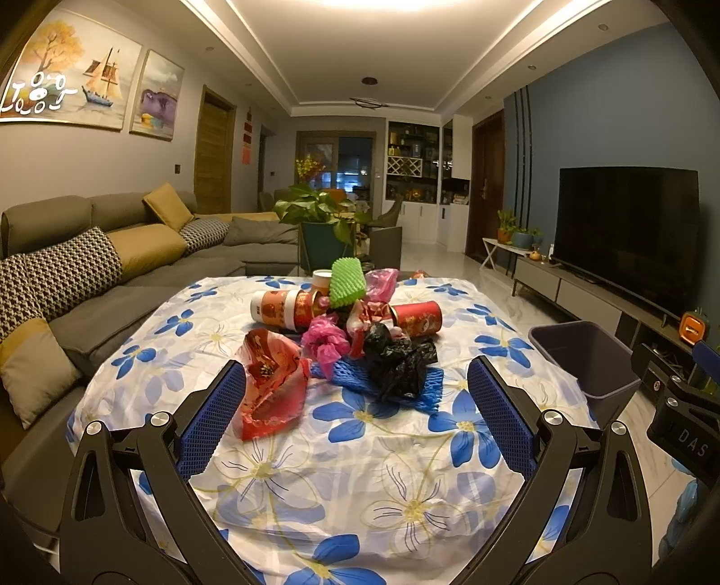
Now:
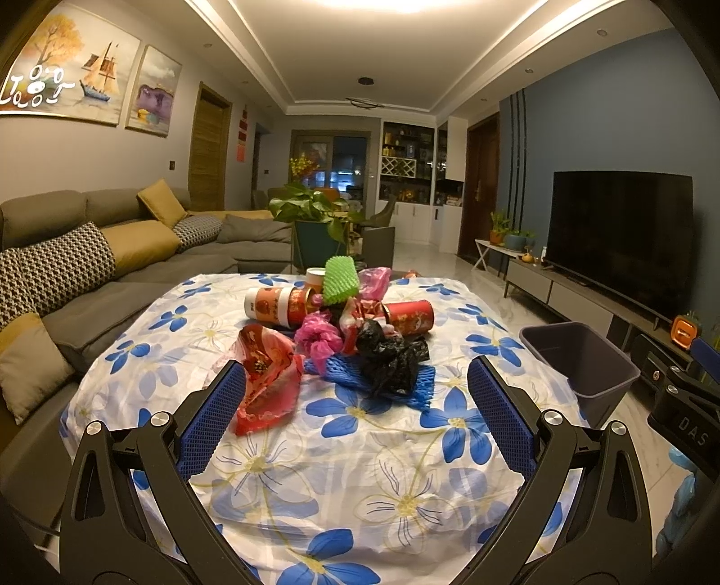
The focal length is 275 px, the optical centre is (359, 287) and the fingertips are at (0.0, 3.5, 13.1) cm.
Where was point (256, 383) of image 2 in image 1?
[262, 388]
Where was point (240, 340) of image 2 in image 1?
[245, 345]
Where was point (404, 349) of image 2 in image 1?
[412, 352]
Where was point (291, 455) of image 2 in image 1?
[297, 460]
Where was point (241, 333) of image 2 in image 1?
[247, 337]
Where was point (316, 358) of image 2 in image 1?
[322, 362]
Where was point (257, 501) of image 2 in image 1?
[263, 507]
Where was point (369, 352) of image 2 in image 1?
[376, 356]
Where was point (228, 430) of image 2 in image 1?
[233, 435]
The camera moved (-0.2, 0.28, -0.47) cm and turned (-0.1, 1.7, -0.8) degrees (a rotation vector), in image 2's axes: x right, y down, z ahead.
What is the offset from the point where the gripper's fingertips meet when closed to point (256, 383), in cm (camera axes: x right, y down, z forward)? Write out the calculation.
In image 1: (262, 388)
Lens distortion: small
Corrected for the turn = (262, 388) rotated by (0.1, -1.7, 0.8) degrees = (251, 387)
Parallax in x = 251 - 256 = -5 px, too small to triangulate
Depth by eye: about 27.2 cm
Right of the camera: about -11.2 cm
Down from the camera: about 10.4 cm
From the fingertips = (right, down, depth) - fingertips = (-11.2, 10.4, 27.2) - (0.0, 3.5, 13.1) = (-11.2, 6.9, 14.1) cm
If I closed now, would that point be between the fingertips? no
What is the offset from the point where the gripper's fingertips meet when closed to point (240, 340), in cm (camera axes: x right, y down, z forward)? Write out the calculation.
In image 1: (245, 345)
Lens distortion: small
Corrected for the turn = (245, 345) rotated by (0.1, -1.7, 0.8) degrees = (235, 344)
Parallax in x = 235 - 240 = -5 px, too small to triangulate
Depth by eye: about 32.2 cm
Right of the camera: about -15.1 cm
Down from the camera: about 6.7 cm
From the fingertips = (right, down, depth) - fingertips = (-15.1, 6.7, 32.2) - (0.0, 3.5, 13.1) = (-15.1, 3.2, 19.1) cm
If I closed now, would that point be between the fingertips? no
